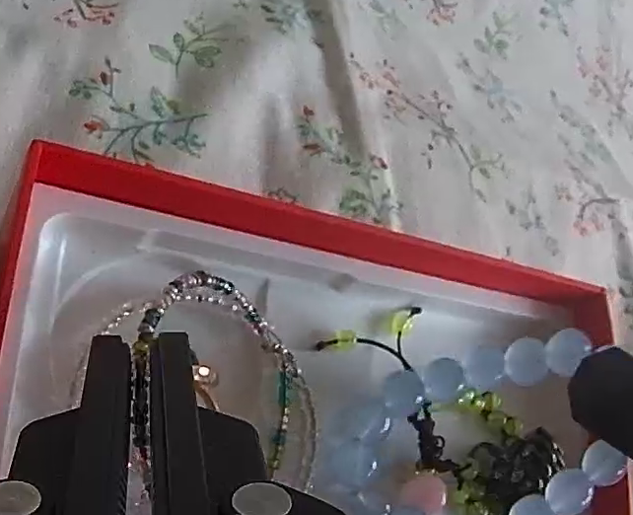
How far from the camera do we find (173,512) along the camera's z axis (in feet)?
0.266

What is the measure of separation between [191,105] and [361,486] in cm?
13.8

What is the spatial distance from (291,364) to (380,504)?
4.1 cm

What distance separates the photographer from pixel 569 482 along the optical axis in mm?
164

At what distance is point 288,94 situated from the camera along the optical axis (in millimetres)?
269

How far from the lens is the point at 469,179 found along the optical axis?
29.9 centimetres

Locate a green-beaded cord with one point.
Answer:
(479, 404)

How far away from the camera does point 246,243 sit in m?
0.179

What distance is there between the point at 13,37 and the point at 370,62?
157 mm

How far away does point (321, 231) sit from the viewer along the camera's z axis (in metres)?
0.180

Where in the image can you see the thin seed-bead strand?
(247, 312)

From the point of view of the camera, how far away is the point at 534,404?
0.679ft

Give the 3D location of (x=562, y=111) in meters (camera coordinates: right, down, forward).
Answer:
(0.149, -0.080, 0.410)

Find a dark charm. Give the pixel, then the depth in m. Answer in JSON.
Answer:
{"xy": [525, 456], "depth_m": 0.189}

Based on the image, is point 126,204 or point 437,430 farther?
point 437,430

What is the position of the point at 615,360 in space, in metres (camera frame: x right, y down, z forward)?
(0.068, 0.024, 0.154)

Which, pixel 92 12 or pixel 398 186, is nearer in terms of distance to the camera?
pixel 92 12

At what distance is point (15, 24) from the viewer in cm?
21.6

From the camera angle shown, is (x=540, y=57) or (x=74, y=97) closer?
(x=74, y=97)

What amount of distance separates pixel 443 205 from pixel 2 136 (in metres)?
0.166
